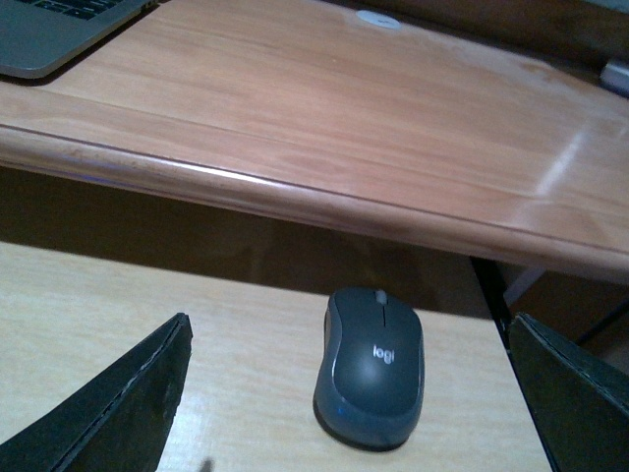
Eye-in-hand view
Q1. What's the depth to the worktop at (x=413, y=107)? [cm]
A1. Its depth is about 34.4 centimetres.

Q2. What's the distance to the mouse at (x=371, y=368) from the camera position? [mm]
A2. The camera is 190 millimetres from the mouse at (x=371, y=368).

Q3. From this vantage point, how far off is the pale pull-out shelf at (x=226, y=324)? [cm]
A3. Estimated at 23.2 centimetres.

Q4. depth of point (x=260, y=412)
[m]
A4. Point (x=260, y=412) sits about 0.197 metres away.

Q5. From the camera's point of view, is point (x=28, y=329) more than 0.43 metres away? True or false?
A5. False.

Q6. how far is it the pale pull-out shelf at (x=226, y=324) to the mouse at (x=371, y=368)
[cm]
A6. They're about 9.1 centimetres apart.

